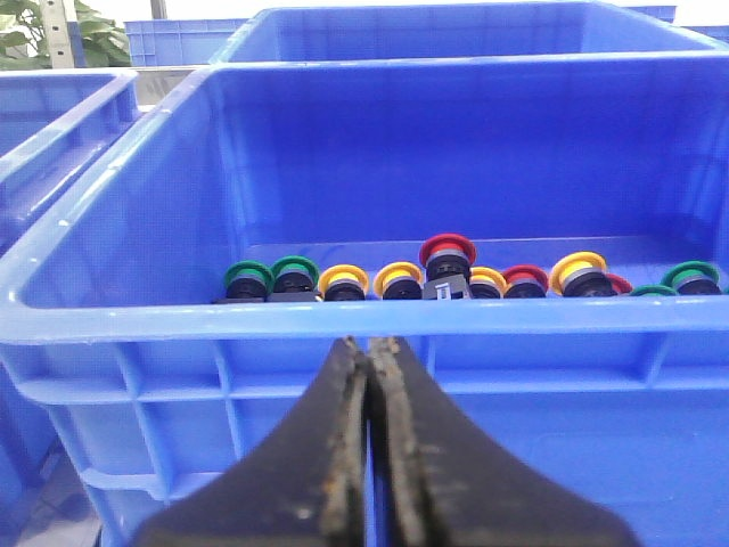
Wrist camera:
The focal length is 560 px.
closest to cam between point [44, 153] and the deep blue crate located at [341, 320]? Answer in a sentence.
In the depth comparison of point [44, 153] and the deep blue crate located at [341, 320], the closer one is the deep blue crate located at [341, 320].
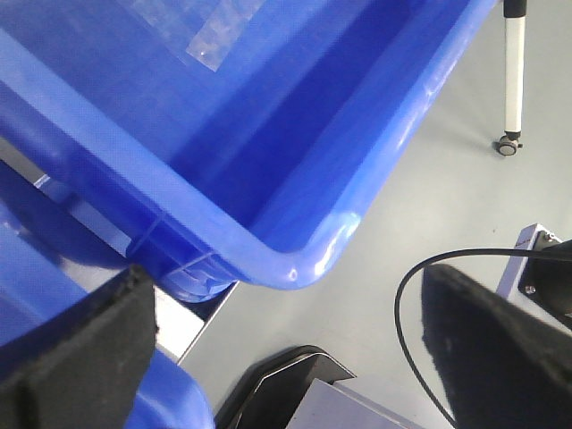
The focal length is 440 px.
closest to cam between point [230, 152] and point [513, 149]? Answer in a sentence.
In the depth comparison of point [230, 152] and point [513, 149], the closer one is point [230, 152].
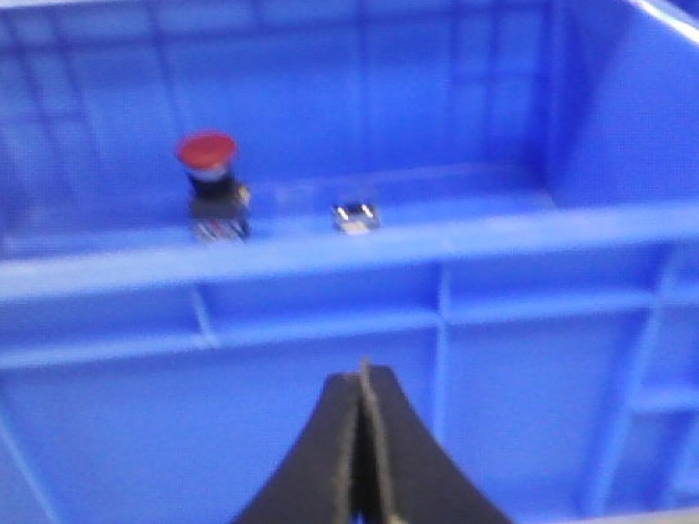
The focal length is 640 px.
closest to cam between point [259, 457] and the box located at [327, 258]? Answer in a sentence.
In the depth comparison of point [259, 457] and the box located at [327, 258], the closer one is the box located at [327, 258].
